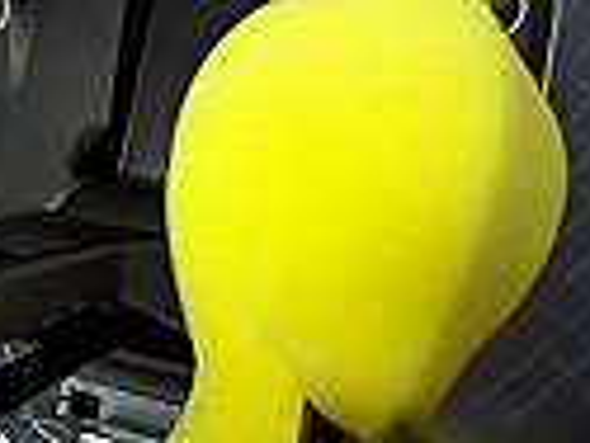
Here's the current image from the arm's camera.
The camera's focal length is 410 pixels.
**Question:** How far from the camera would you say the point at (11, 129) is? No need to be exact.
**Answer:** 19 inches.

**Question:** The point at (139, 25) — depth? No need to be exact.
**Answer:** 18 inches.

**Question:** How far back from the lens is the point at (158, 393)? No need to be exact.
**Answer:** 17 inches.

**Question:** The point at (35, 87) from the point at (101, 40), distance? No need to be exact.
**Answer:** 4 inches.

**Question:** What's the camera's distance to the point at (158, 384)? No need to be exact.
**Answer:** 17 inches.

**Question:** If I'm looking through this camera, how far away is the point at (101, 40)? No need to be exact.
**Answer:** 18 inches.

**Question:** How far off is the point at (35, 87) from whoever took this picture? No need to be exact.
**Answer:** 18 inches.

